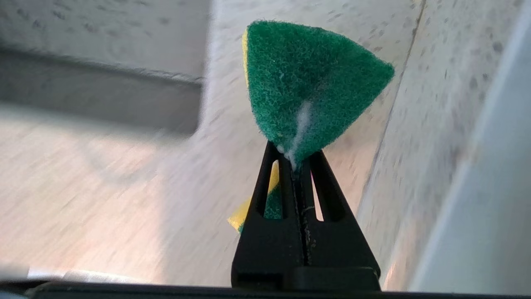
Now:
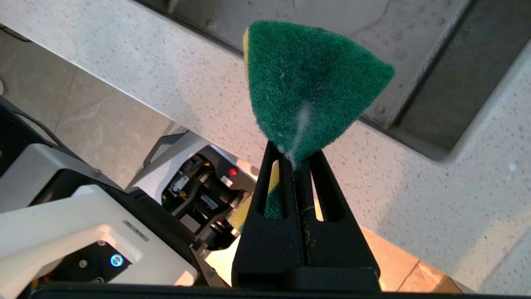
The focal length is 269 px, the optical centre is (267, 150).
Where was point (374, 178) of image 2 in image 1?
[88, 203]
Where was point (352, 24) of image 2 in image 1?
out of view
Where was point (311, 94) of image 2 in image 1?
moved
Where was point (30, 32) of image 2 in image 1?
out of view
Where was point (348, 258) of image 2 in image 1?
on the gripper
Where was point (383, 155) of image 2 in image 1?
[78, 162]
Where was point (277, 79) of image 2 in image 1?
moved
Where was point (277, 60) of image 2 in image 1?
moved
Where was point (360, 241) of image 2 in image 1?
on the gripper
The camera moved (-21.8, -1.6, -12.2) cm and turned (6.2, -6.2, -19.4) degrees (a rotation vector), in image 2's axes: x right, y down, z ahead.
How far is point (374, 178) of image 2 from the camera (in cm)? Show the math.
In image 1: (88, 203)
Lens distortion: small
Corrected for the turn = (88, 203) rotated by (-6.2, 6.2, 19.4) degrees = (113, 174)
Shift in x = 113 − 374 = -261 px
Pixels from centre = 113 − 267 = -154 px
Depth = (focal length × move right − pixels from centre × move ahead) ÷ shift = (269 × (-21.8) − (-154) × (-12.2)) ÷ (-261) = (-5864.2 − 1878.8) ÷ (-261) = -7743 ÷ (-261) = 29.7 cm
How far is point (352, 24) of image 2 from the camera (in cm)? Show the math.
In image 1: out of view, so can't triangulate
Estimated depth ≈ 46.1 cm
